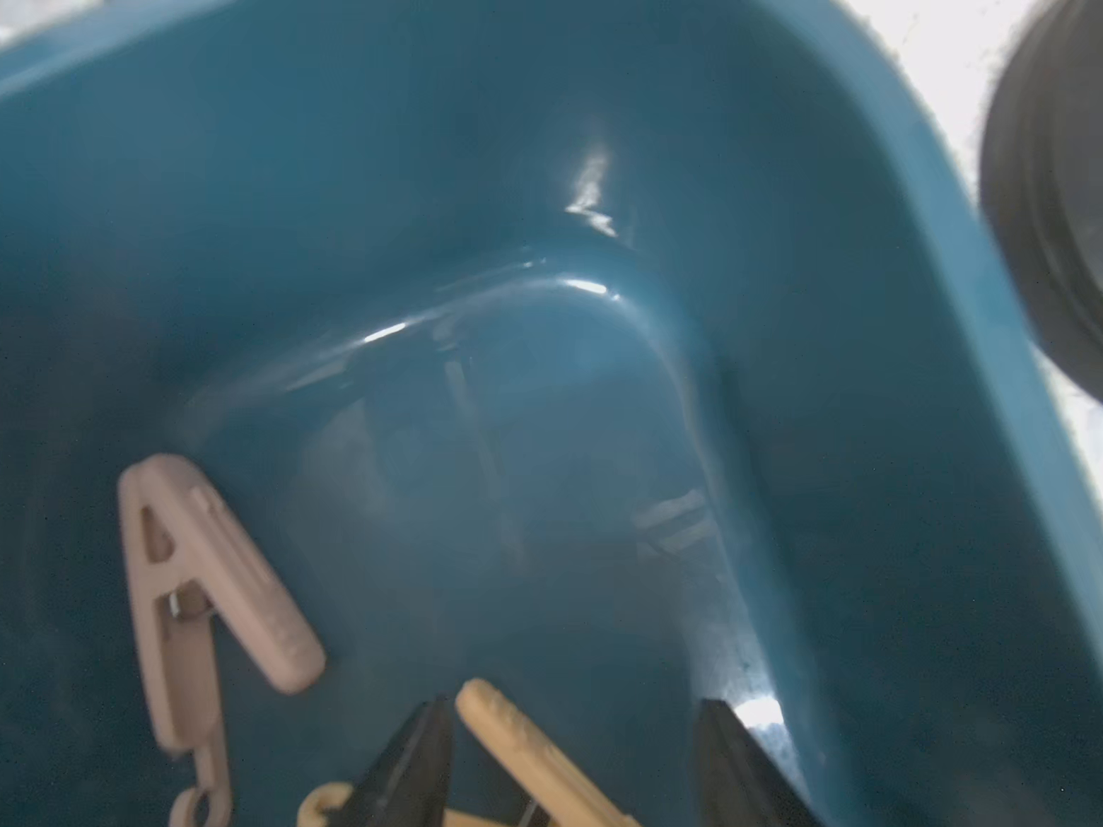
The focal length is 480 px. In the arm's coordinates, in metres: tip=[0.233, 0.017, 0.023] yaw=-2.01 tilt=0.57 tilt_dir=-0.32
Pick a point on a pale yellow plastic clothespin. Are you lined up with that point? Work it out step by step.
Pale yellow plastic clothespin: pixel (544, 771)
Spot straight below the gripper: (577, 695)
Offset right in the image: about -0.005 m
Offset up in the image: about -0.010 m
Image right, in the arm's axes = (cos(yaw), sin(yaw)) = (cos(-2.01), sin(-2.01)) = (-0.425, -0.905)
Image up, in the arm's axes = (-sin(yaw), cos(yaw)) = (0.905, -0.425)
Move = offset right * image right + offset up * image up = -0.005 * (-0.425, -0.905) + (-0.010) * (0.905, -0.425) = (-0.007, 0.009) m
Target = tip + move = (0.233, 0.017) + (-0.007, 0.009) = (0.226, 0.026) m
Length of the move = sqrt((-0.007)^2 + 0.009^2) = 0.011 m
Lined up (within 0.02 m)? 0.011 < 0.02, so yes
